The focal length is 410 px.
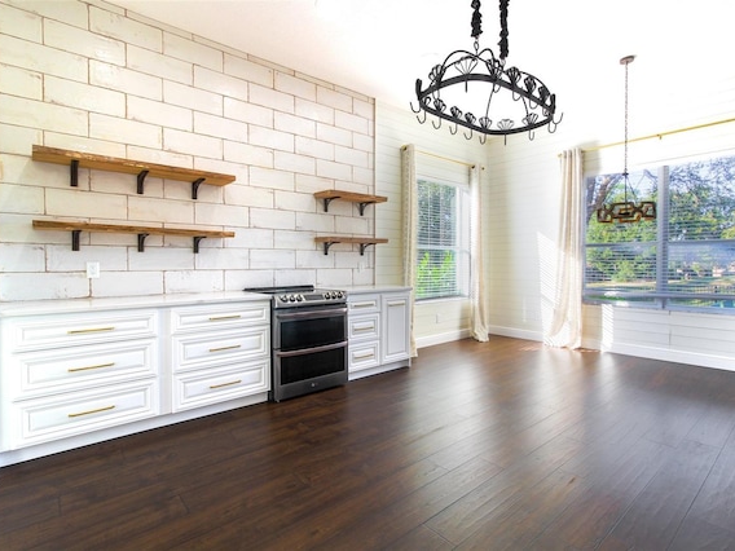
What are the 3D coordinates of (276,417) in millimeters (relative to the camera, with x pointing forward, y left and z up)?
(3163, 698, -1088)

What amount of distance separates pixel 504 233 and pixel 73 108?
5.45m

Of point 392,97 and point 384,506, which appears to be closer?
point 384,506

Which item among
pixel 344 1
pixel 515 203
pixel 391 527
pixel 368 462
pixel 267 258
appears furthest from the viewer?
pixel 515 203

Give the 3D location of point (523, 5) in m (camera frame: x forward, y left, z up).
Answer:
(3.10, -1.19, 2.06)

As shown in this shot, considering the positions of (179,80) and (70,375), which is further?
(179,80)

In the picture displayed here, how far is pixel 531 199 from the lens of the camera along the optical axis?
600cm

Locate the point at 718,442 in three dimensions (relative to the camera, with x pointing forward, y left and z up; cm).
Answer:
(261, -228, -109)

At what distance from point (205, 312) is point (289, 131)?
2161mm

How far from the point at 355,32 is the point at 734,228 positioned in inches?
173

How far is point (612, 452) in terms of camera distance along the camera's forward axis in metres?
2.51

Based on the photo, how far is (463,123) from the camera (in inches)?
114

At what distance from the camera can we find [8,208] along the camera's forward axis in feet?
9.39

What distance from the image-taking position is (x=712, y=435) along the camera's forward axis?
273 cm

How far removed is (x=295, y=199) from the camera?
14.2 ft

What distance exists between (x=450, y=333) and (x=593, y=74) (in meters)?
3.64

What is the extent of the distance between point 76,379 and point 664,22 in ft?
16.8

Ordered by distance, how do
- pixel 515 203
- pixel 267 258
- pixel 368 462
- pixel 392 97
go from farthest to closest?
pixel 515 203
pixel 392 97
pixel 267 258
pixel 368 462

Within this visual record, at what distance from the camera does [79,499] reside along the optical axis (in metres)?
2.09

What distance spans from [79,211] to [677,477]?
4.26 metres

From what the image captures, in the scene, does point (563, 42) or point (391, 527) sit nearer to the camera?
point (391, 527)

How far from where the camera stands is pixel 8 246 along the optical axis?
2.86 metres

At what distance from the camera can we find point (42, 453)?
2.56 metres
